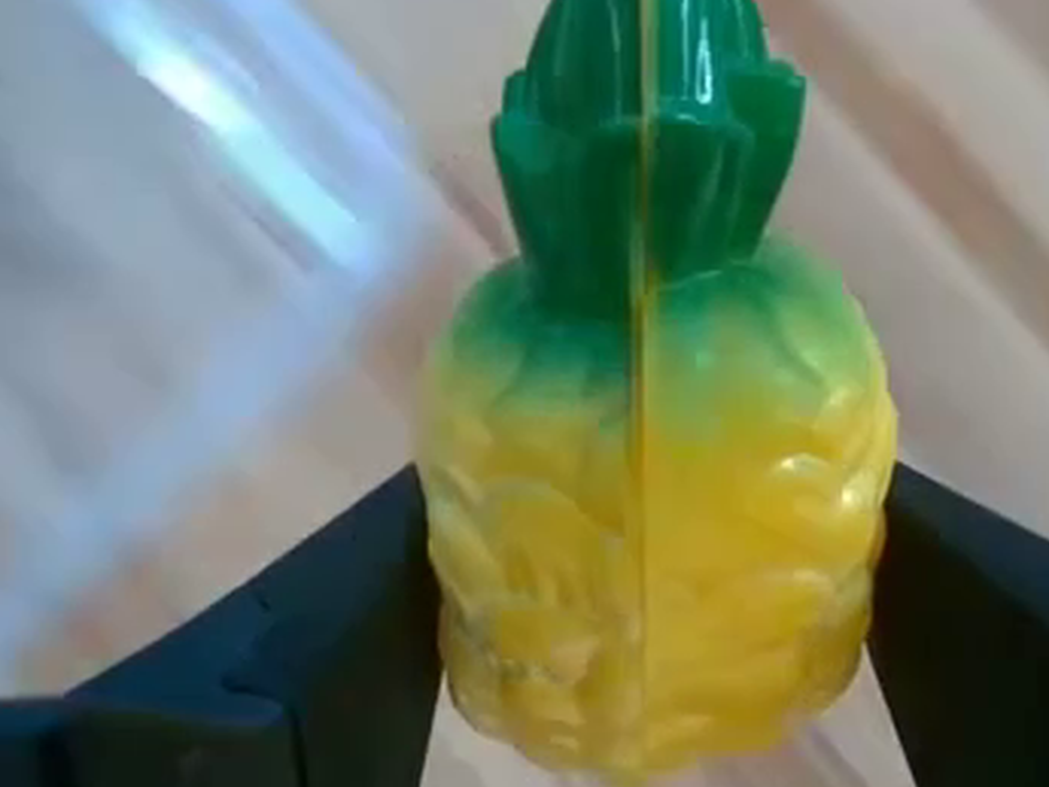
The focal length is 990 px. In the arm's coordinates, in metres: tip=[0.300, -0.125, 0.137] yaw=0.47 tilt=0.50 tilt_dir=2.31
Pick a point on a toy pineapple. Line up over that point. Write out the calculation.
Toy pineapple: pixel (649, 393)
Going straight down, the gripper lands at: (656, 505)
Error right in the picture ≈ 0.001 m
Error up in the picture ≈ 0.011 m
Picture right, in the arm's axes = (cos(yaw), sin(yaw)) = (cos(0.47), sin(0.47)) = (0.892, 0.453)
Picture up, in the arm's axes = (-sin(yaw), cos(yaw)) = (-0.453, 0.892)
Move = error right * picture right + error up * picture up = 0.001 * (0.892, 0.453) + 0.011 * (-0.453, 0.892) = (-0.004, 0.010) m
Target = tip + move = (0.300, -0.125) + (-0.004, 0.010) = (0.296, -0.115) m
Length of the move = sqrt((-0.004)^2 + 0.010^2) = 0.011 m
Lined up before the move (within 0.02 m)? 0.011 < 0.02, so yes
